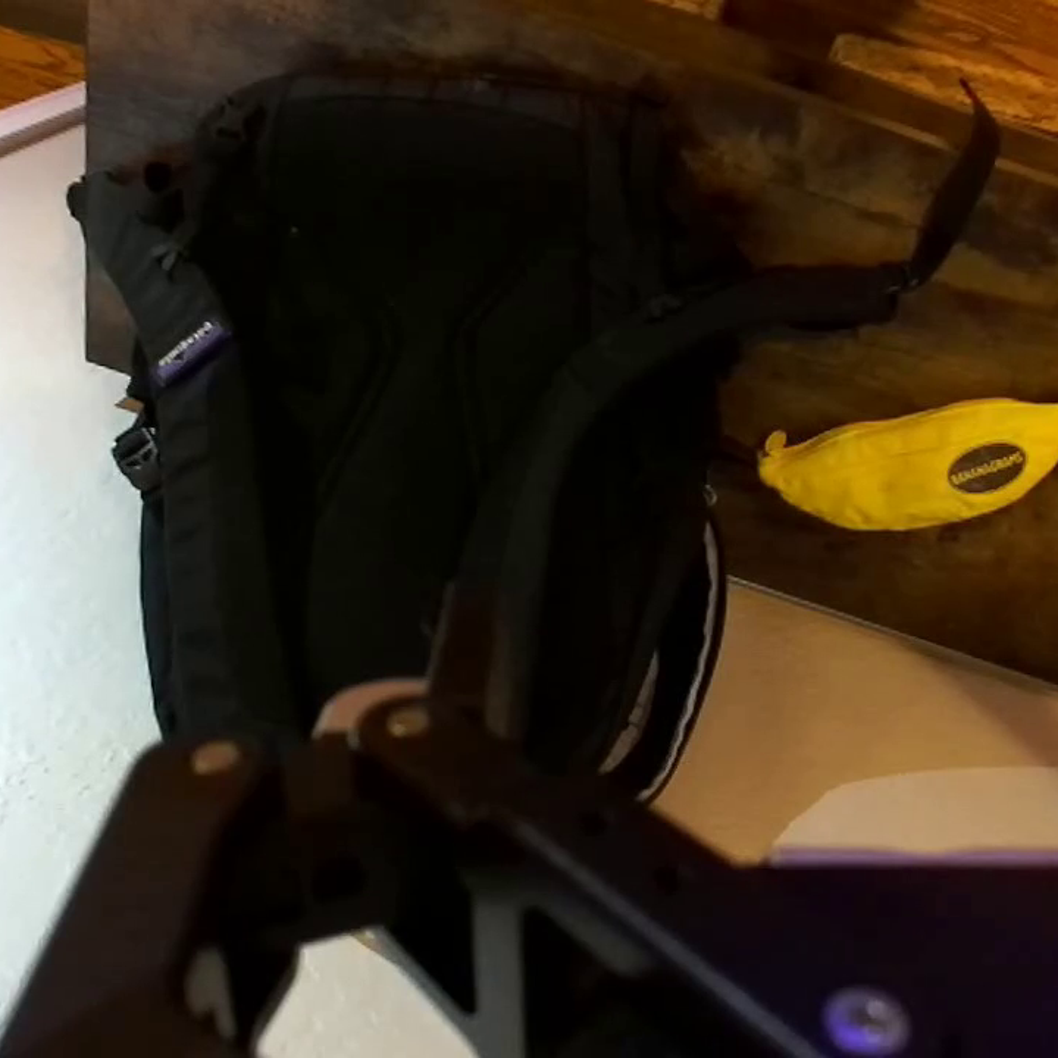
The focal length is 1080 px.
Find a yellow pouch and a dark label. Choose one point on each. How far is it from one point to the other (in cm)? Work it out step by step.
Yellow pouch: at (911, 472), depth ≈ 71.7 cm
Dark label: at (989, 465), depth ≈ 70.4 cm
Offset in the image plane ≈ 4.7 cm
Depth offset = 71.7 - 70.4 = 1.3 cm
Straight-line distance = √(offset in the image plane² + depth offset²) = √(4.7² + 1.3²) = 4.9 cm
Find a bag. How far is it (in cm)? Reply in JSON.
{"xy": [441, 288], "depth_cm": 67.7}
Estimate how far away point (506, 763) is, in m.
0.105
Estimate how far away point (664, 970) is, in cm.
7.6
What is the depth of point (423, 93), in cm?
65.3
